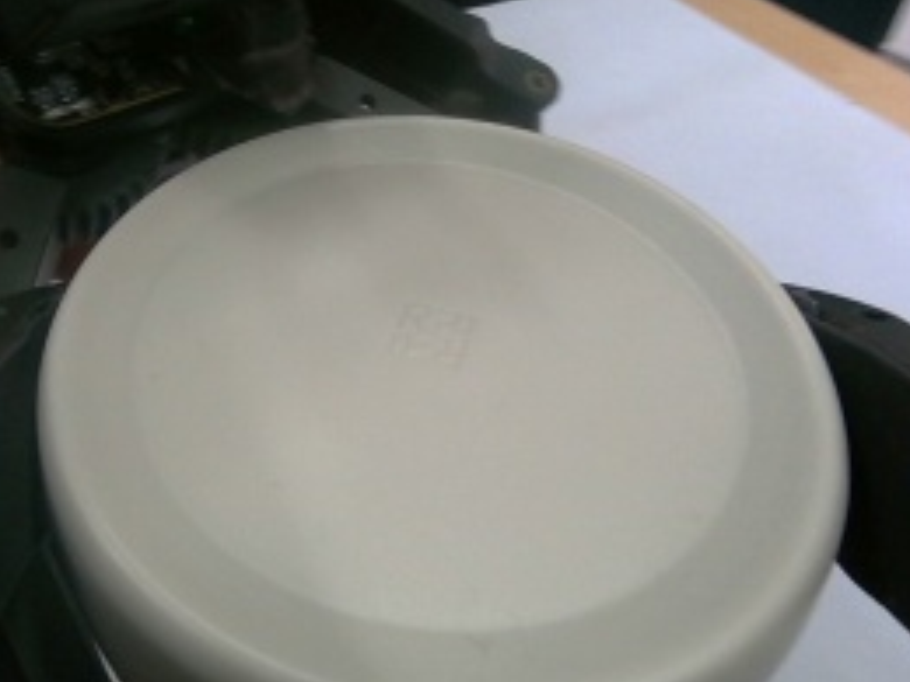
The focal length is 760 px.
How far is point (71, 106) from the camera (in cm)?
10.3
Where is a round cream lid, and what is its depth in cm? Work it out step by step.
Pixel: (446, 445)
Edges: (40, 407), (834, 407)
Apparent size = 834 − 40 = 794 px
Physical size ≈ 7.4 cm
Distance = focal length × physical size ÷ apparent size = 760 × 7.4 ÷ 794 = 7.1 cm
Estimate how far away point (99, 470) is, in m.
0.07
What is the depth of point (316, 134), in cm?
9.4
